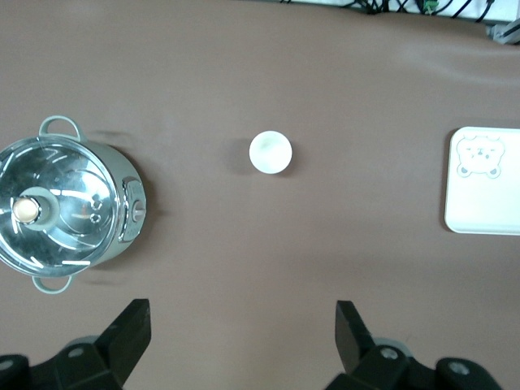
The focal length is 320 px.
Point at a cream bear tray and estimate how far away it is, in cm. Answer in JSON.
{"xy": [483, 190], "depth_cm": 66.0}
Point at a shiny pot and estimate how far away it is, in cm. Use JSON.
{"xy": [73, 201], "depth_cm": 57.2}
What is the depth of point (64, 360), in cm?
10.1
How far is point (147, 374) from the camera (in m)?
0.683
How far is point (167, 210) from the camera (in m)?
0.664
